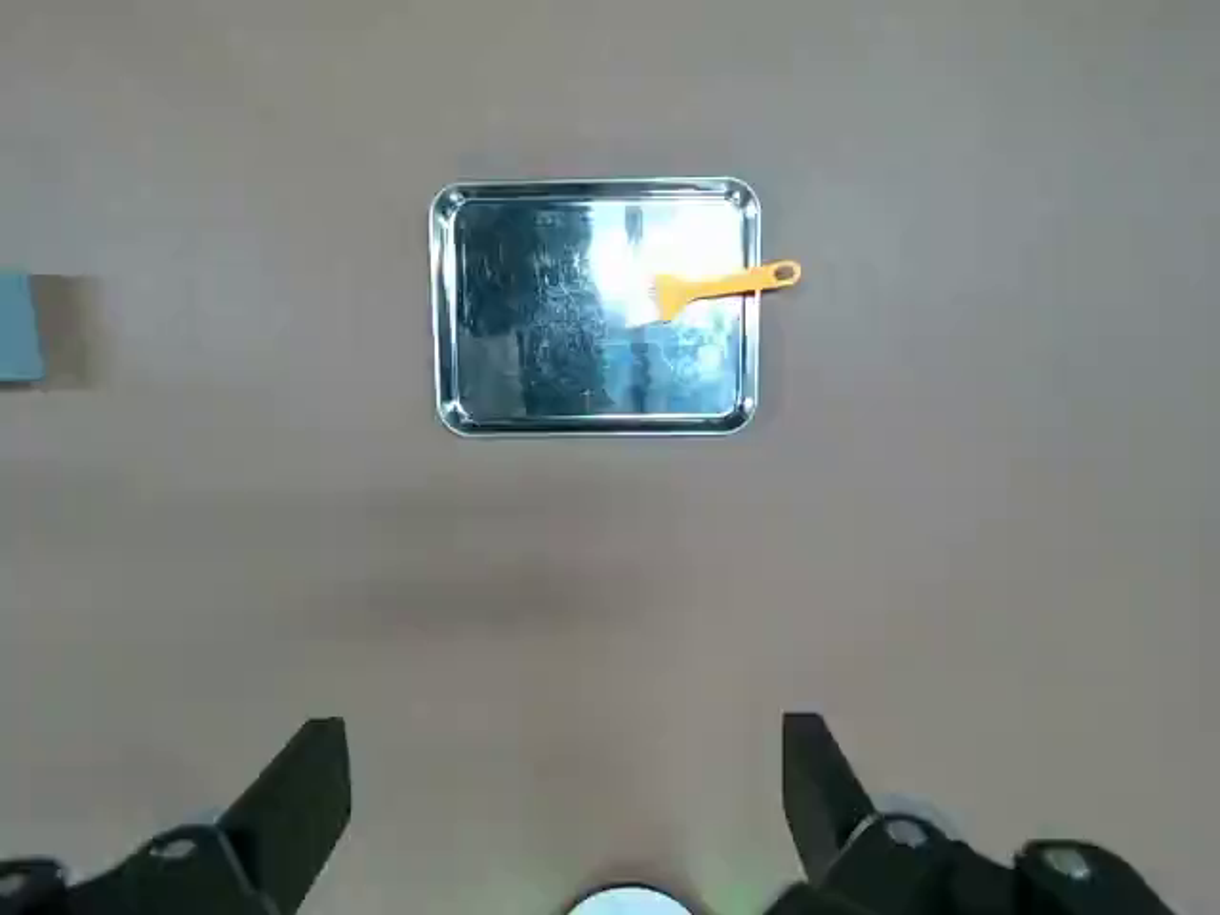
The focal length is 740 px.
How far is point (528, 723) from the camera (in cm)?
67.1
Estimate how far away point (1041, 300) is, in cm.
60.1
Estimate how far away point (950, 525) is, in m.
0.631
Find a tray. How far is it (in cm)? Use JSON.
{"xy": [595, 412], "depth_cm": 62.8}
